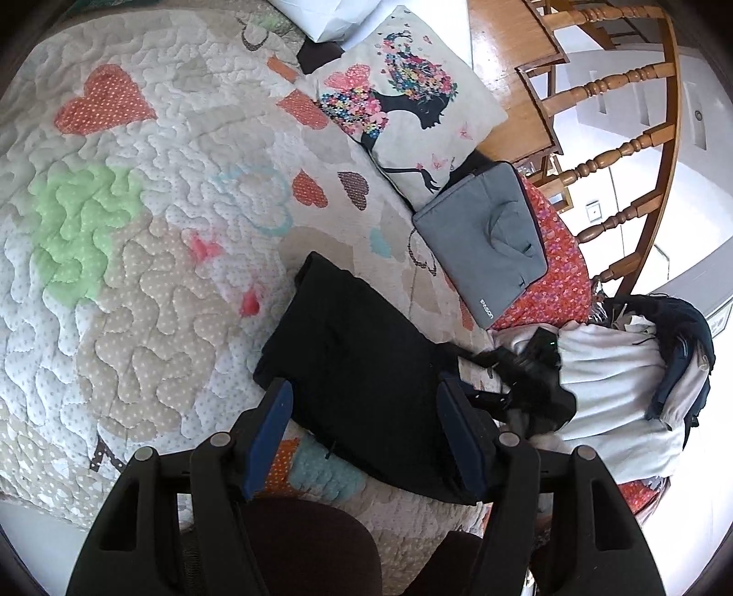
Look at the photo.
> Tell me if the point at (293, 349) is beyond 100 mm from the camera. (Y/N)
Y
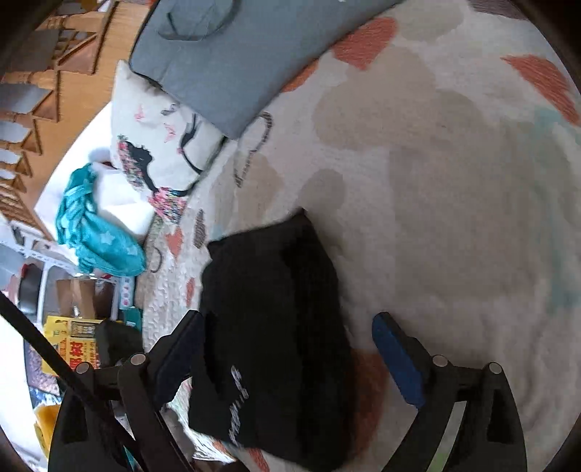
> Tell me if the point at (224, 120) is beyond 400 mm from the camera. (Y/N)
N
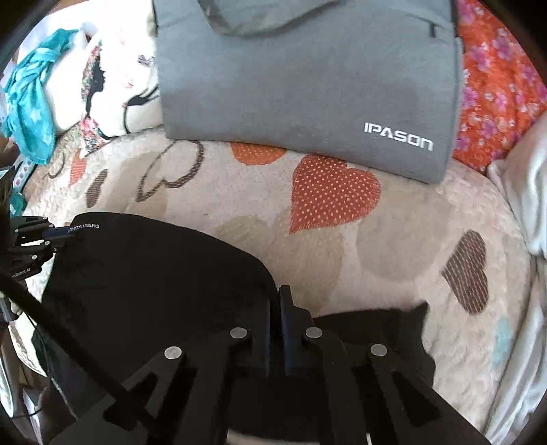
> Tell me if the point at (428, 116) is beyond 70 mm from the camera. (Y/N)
Y
